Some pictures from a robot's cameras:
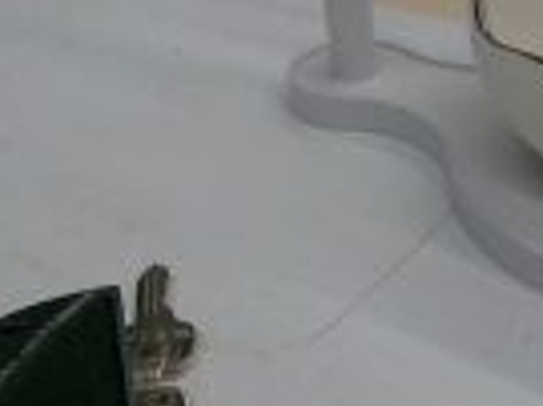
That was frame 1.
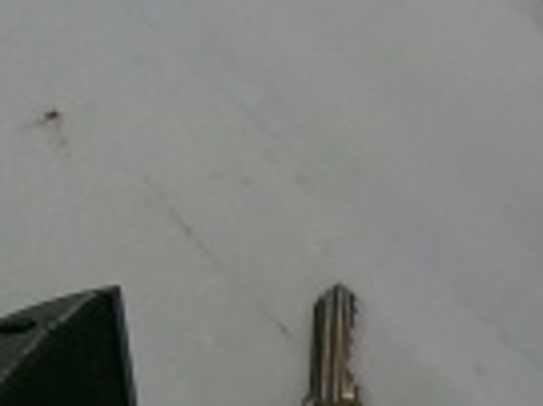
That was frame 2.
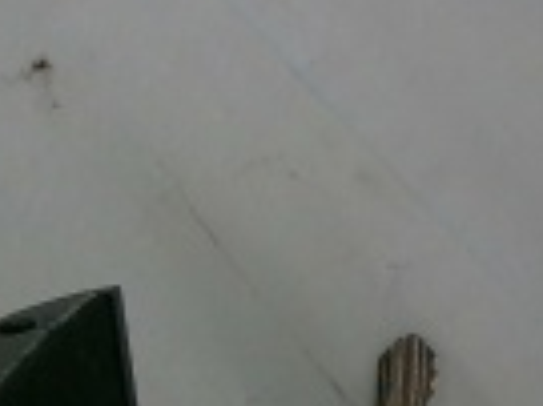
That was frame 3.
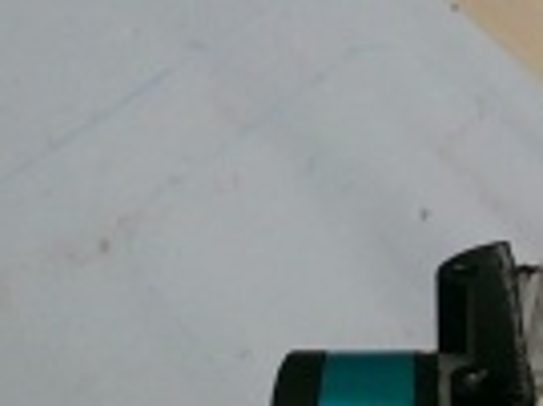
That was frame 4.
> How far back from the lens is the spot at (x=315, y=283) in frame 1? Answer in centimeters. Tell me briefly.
29.5 cm or so.
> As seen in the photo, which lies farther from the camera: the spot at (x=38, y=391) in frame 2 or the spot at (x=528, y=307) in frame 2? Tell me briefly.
the spot at (x=528, y=307) in frame 2
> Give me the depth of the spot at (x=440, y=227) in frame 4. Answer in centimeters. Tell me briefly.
The depth is 39.3 cm.
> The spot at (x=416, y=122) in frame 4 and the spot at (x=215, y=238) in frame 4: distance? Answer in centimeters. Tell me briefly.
Straight line: 11.0 cm.
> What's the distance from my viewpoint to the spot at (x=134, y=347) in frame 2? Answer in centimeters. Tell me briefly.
It's roughly 22.9 cm from the lens.
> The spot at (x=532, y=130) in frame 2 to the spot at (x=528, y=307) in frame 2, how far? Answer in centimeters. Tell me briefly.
Close to 5.2 cm.
